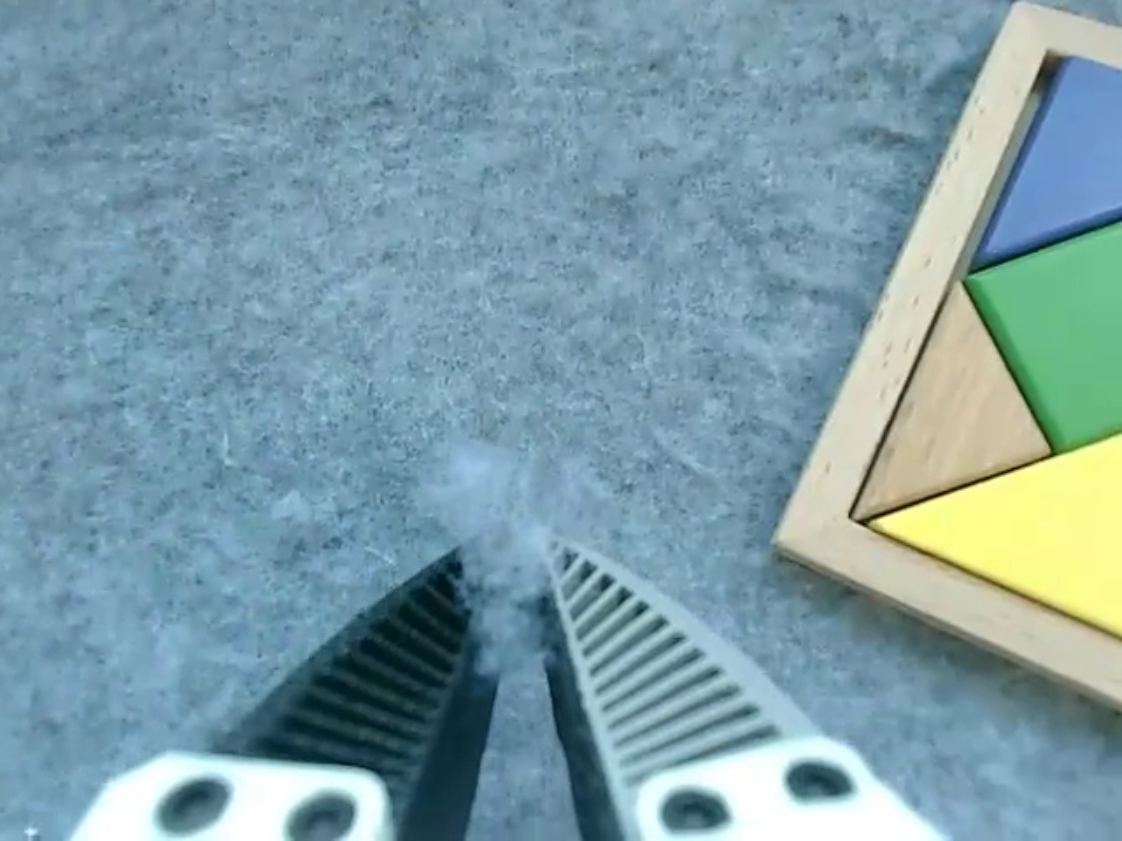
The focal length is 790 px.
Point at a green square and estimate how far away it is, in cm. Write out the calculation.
Pixel: (1049, 305)
Opposite edges: (1042, 251), (1108, 436)
Apparent size = sqrt((1108 - 1042)^2 + (436 - 251)^2) = 196 px
True size ≈ 3.4 cm
Depth = focal length * true size / apparent size = 790 * 3.4 / 196 = 13.7 cm
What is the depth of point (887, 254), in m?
0.155
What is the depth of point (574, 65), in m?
0.175
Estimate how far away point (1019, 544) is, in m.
0.130
